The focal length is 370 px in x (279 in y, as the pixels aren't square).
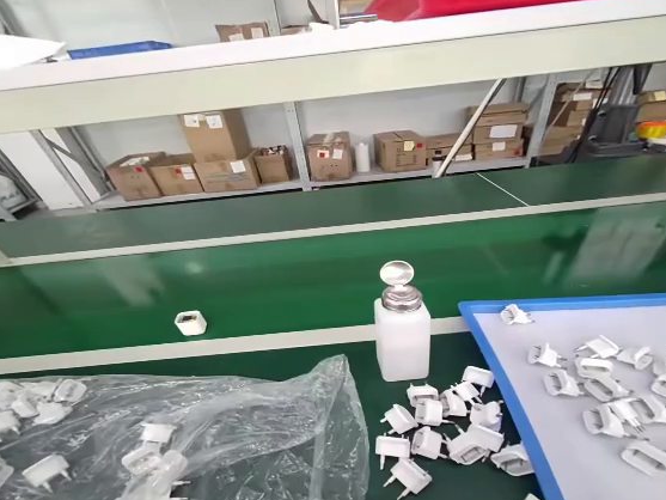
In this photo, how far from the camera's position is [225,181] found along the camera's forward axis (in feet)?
10.511

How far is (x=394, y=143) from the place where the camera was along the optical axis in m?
3.306

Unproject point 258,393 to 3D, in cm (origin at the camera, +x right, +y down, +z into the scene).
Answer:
(-8.0, 20.4, 38.0)

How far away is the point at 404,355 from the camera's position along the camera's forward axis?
412mm

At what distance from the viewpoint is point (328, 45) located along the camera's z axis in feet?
1.107

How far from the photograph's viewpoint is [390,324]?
39.1 cm

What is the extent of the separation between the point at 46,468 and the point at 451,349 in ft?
1.905

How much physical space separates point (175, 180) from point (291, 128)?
3.608ft

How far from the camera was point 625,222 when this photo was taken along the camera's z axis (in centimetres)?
160.7

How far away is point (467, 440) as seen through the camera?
0.343m

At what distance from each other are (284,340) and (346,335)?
0.089m

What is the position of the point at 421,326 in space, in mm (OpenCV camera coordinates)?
(94, 108, 387)

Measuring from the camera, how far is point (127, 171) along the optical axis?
328.7 cm

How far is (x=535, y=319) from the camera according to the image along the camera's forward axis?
51.3cm

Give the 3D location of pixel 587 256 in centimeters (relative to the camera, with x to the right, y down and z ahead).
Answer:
(125.7, 4.6, 185.3)
